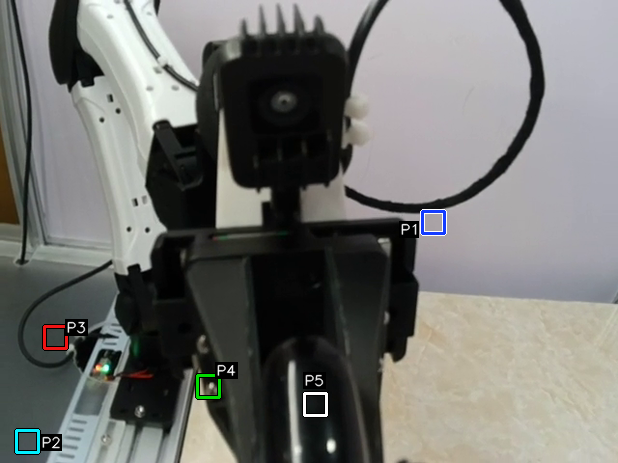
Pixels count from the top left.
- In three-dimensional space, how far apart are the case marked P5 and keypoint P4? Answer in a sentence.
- distance from the case marked P5 to keypoint P4 is roughly 7.8 centimetres
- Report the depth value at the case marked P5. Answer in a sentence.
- From where the picture was taken, the case marked P5 is about 9.9 centimetres away.
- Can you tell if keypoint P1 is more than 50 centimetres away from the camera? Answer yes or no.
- yes
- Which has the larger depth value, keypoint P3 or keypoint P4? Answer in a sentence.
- In terms of distance to the camera, between keypoint P3 and keypoint P4 the larger belongs to keypoint P3.
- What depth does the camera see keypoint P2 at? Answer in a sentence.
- The camera sees keypoint P2 at a depth of 45.1 centimetres.
